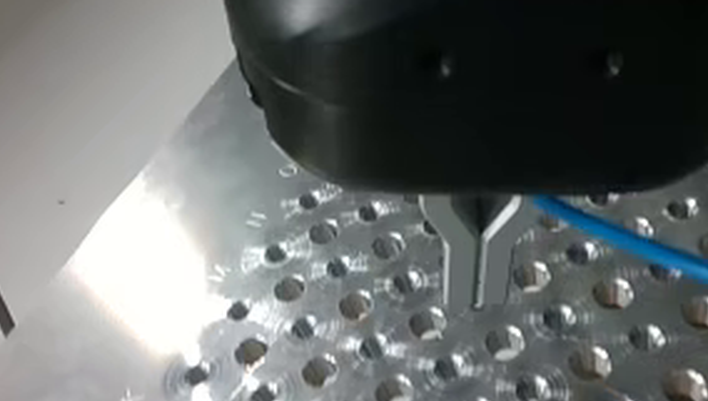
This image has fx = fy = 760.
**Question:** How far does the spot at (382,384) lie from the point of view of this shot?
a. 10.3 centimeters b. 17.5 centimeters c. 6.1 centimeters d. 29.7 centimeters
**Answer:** b

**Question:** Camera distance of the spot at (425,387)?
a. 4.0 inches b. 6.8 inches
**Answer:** b

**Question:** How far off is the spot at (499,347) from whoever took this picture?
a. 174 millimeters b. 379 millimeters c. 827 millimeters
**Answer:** a

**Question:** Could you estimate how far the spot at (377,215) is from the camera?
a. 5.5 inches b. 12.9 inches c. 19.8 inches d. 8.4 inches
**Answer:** d

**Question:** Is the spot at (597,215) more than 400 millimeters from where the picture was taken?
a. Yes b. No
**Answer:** b

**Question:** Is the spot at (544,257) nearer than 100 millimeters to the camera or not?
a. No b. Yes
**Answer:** a

